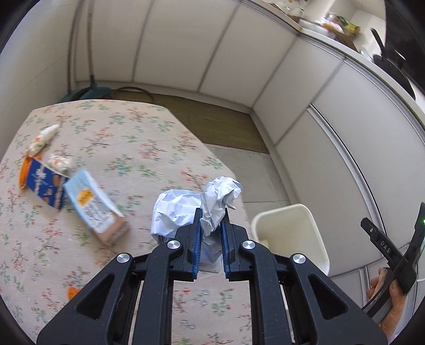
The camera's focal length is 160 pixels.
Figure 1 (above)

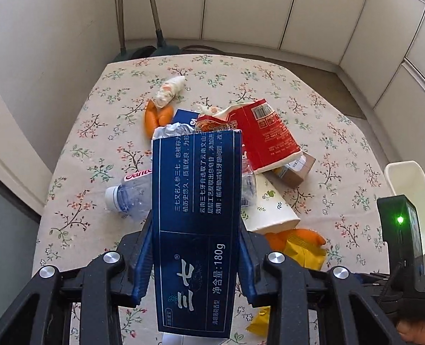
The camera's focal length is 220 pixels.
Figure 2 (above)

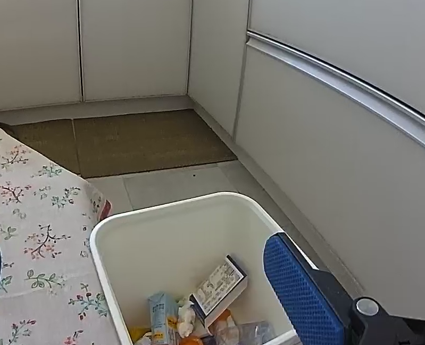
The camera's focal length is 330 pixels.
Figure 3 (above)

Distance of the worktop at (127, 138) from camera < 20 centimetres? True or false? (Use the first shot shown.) false
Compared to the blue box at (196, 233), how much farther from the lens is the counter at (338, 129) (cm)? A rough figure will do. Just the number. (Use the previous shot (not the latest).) 32
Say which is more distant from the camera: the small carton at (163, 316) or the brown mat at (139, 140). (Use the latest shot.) brown mat
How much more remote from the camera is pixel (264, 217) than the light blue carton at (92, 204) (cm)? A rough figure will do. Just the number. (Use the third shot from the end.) 15
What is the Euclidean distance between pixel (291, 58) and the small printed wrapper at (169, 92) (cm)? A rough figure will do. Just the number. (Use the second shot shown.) 97
